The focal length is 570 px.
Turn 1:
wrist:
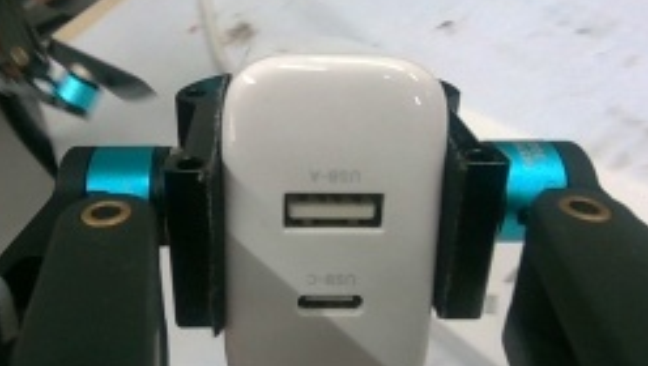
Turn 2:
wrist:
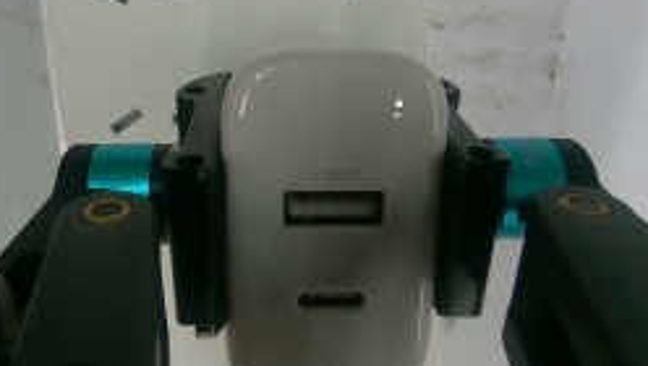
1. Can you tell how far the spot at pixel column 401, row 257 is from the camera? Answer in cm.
9.4 centimetres.
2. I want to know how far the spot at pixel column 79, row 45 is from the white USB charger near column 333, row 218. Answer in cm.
7.0 centimetres.
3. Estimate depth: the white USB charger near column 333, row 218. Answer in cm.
9.1 centimetres.
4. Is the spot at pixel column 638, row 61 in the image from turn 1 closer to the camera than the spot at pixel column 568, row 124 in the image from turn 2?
No.
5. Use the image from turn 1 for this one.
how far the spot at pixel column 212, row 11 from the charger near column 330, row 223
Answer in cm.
40.1 centimetres.
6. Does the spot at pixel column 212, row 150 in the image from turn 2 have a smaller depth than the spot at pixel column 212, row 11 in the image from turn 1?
Yes.
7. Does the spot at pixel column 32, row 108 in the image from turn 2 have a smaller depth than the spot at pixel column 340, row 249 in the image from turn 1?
No.
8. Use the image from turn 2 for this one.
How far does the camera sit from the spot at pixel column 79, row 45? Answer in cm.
11.8 centimetres.
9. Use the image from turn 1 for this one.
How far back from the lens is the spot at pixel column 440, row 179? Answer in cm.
9.2 centimetres.
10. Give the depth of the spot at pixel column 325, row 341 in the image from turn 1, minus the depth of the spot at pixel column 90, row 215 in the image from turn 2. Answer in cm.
2.3 centimetres.
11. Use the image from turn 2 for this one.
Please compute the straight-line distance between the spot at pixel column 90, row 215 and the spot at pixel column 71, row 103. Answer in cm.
5.7 centimetres.
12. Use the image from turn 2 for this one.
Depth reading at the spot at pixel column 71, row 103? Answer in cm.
12.0 centimetres.
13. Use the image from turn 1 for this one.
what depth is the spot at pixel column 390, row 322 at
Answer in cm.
9.7 centimetres.
